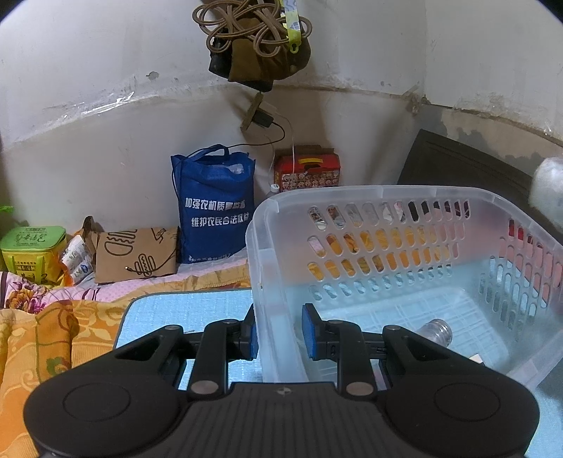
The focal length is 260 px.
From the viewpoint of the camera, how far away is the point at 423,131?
3.425 feet

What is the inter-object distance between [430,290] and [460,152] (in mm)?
984

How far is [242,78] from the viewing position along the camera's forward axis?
1.852 ft

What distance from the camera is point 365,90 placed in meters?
0.900

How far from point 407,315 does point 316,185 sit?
82.8 centimetres

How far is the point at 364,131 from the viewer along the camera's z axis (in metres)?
1.004

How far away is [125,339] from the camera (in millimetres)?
233

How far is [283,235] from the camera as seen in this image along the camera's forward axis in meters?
0.203

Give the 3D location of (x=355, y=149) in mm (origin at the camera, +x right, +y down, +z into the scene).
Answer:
(330, -435, 1040)

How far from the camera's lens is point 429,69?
0.890 meters

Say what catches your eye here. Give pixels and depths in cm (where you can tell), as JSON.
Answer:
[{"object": "green box", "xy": [32, 252]}, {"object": "red box", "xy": [308, 173], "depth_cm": 96.1}, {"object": "orange bedspread", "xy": [35, 338]}, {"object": "clear plastic basket", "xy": [387, 197]}, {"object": "light blue mat", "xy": [190, 314], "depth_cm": 26.7}, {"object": "brown paper bag", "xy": [135, 254], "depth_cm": 79.9}]

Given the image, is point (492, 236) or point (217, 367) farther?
point (492, 236)

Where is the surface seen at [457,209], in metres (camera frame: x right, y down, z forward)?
(0.192, -0.044, 0.234)

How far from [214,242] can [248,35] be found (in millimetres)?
626

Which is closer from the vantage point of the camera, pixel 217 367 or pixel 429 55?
pixel 217 367

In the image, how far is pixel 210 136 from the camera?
0.796 m

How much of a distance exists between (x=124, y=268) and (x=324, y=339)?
855 millimetres

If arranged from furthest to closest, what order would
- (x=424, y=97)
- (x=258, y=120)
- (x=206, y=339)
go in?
(x=424, y=97)
(x=258, y=120)
(x=206, y=339)
